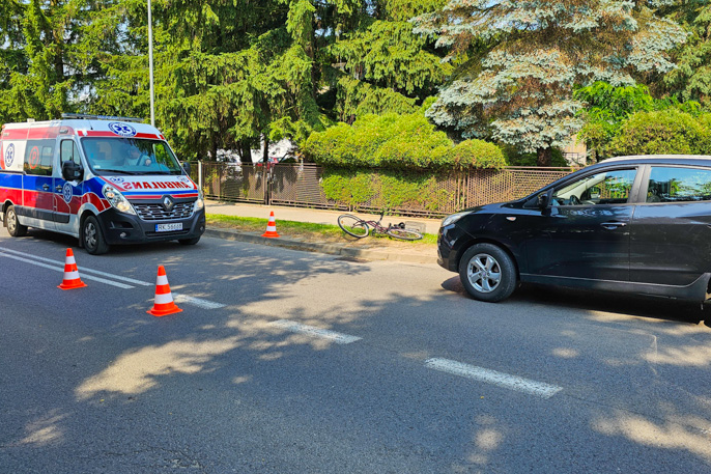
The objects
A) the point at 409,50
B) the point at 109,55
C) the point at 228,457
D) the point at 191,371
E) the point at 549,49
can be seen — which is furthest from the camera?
the point at 109,55

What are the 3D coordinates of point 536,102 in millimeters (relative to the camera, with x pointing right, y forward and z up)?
(5828, 17545, 4344)

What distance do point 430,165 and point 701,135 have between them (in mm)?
7024

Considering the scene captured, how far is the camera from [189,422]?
375 cm

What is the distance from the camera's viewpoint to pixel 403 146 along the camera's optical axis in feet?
53.5

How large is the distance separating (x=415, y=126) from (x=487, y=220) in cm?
1095

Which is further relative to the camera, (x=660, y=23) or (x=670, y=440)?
(x=660, y=23)

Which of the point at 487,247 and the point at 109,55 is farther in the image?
the point at 109,55

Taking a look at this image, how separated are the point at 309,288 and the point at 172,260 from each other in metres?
3.35

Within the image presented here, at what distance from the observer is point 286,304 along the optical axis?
682 centimetres

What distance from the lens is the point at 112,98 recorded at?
96.5ft

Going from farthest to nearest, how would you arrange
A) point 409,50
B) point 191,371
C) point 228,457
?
point 409,50
point 191,371
point 228,457

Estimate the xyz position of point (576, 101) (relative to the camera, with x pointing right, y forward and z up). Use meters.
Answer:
(7.06, 17.29, 4.33)

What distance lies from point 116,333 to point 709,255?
599 centimetres

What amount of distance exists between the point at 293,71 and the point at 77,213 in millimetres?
11913

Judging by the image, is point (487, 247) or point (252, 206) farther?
point (252, 206)

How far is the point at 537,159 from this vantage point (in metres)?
19.2

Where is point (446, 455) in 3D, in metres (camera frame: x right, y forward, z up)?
(0.52, 3.24, -1.26)

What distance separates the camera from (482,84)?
1776cm

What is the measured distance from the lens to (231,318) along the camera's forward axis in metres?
6.19

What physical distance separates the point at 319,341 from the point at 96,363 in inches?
74.7

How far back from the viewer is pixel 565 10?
54.7 ft

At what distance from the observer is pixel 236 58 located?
70.9 feet
